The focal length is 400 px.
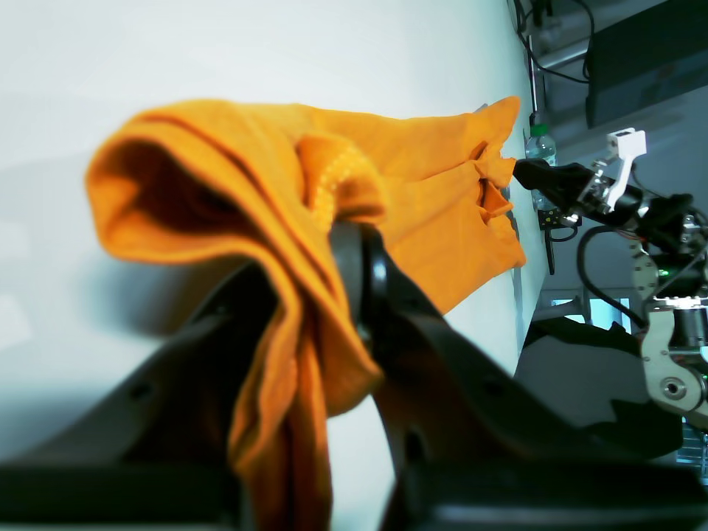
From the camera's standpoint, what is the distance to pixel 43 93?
112 millimetres

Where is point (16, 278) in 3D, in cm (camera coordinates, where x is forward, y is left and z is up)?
(10.4, 9.5, -0.4)

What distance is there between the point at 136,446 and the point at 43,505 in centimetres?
1.4

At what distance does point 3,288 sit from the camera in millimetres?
101

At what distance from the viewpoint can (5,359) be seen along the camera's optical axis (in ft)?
0.33

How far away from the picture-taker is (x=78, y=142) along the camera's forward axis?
0.12m

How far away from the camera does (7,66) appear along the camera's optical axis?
0.343 feet

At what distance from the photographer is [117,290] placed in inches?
5.01

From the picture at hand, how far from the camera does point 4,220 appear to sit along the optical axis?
102 millimetres

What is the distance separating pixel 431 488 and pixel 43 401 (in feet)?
0.39

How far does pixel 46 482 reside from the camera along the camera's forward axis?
0.04 metres

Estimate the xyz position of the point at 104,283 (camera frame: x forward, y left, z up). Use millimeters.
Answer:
(124, 82, -6)

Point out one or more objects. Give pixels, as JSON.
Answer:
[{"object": "plastic bottle", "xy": [541, 147]}, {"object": "T-shirt", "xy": [280, 192]}]
